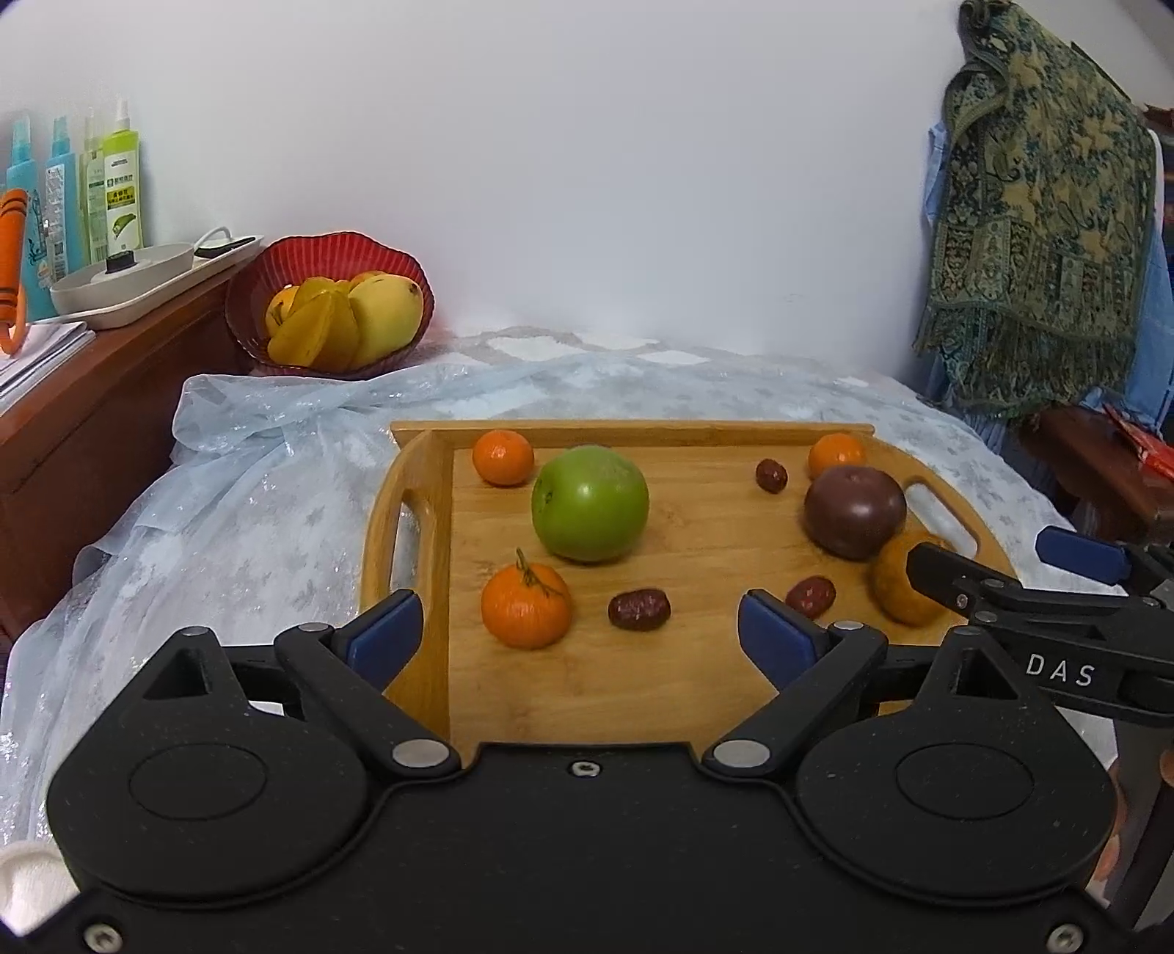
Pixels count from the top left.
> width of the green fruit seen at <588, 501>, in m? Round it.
0.06 meters
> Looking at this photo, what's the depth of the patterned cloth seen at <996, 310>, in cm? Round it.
56 centimeters
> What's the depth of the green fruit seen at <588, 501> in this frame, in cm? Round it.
26 centimeters
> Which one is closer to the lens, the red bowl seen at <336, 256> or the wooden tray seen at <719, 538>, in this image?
The wooden tray
